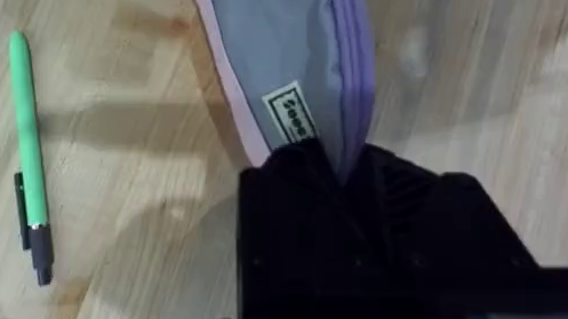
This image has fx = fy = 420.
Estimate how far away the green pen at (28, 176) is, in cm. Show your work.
Actual size ~ 14.4 cm
Edge pixels: (12, 35), (41, 285)
Size in pixels = sqrt((41 - 12)**2 + (285 - 35)**2) = 252 px
Distance from the camera = focal length * actual size / size in pixels = 420 * 14.4 / 252 = 24.0 cm
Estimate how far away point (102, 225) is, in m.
0.245
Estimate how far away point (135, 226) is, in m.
0.247
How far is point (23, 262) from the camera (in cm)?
23.7
